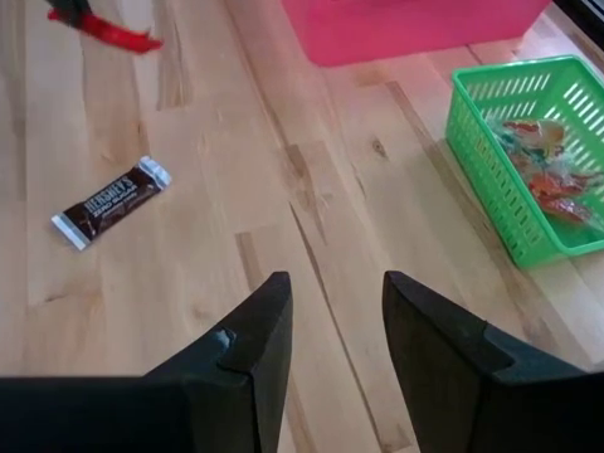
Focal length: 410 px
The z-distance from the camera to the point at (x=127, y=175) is 29.1 cm.
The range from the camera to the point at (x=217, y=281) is 26.4 cm.
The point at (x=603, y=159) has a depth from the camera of 29.8 cm.
